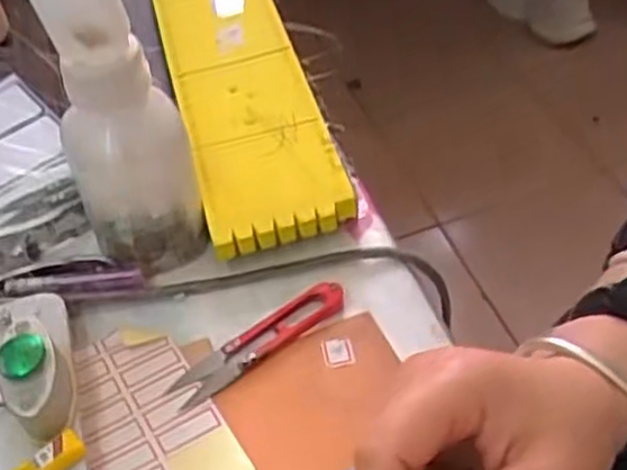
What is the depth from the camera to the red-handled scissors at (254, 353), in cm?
39.9
